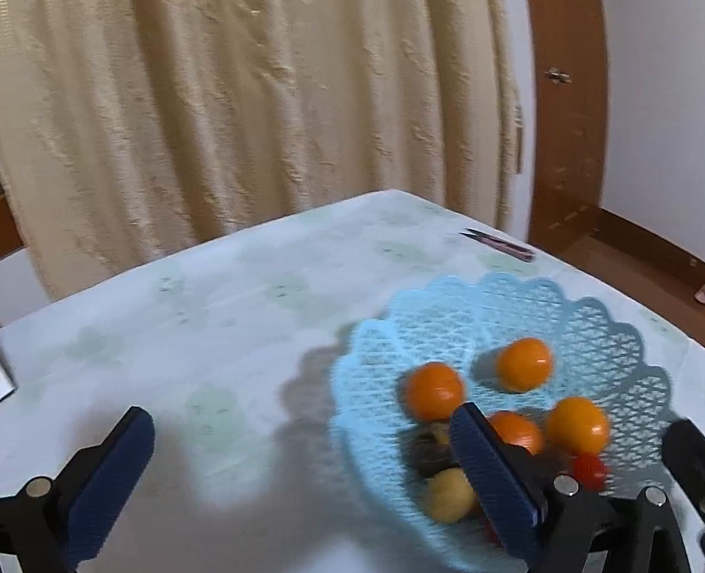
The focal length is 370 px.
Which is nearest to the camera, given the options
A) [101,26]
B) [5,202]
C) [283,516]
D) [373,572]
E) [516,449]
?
[516,449]

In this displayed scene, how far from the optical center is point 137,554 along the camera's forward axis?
14.7 cm

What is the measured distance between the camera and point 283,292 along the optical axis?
37.1 centimetres

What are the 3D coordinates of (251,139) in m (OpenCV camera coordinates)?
(-0.185, -0.285, 0.650)

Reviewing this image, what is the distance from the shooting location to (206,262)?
422mm

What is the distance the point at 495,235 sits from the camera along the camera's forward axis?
0.447 m

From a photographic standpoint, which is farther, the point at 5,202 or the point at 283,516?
the point at 5,202

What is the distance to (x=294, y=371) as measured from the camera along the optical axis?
0.914ft

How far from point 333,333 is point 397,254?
146 millimetres

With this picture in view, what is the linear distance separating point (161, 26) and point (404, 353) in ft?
1.871

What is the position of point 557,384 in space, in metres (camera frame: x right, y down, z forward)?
(0.152, 0.068, 0.233)

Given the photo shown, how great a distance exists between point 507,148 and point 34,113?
3.536ft

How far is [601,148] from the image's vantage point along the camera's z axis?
1.737 metres

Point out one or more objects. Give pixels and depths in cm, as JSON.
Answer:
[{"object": "blue basket", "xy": [599, 327], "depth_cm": 22.4}, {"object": "red fruit", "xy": [590, 469], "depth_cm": 15.1}, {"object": "bench", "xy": [209, 327], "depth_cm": 33.0}]

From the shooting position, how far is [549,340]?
249 millimetres

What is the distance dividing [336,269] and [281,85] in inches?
14.80

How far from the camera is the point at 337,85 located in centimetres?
71.0

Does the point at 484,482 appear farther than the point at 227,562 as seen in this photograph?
No
